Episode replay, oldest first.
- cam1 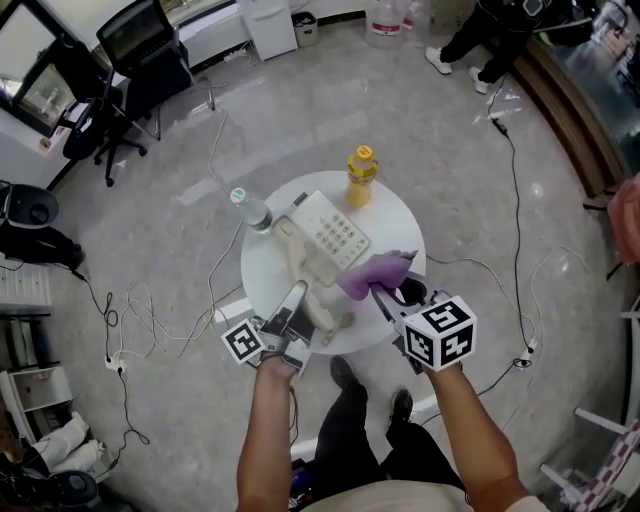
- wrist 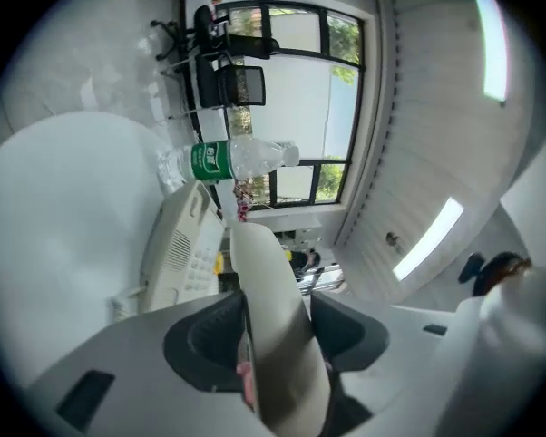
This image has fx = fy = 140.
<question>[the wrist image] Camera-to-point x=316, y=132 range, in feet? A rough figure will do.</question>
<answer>About 7 ft.</answer>
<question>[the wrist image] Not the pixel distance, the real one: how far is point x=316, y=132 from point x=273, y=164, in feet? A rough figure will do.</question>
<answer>About 8 ft.</answer>
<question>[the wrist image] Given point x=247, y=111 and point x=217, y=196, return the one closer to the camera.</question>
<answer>Point x=247, y=111.</answer>
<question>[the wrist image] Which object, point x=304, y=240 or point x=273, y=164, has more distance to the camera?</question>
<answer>Point x=304, y=240.</answer>
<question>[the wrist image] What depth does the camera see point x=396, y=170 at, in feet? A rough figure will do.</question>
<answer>About 5 ft.</answer>
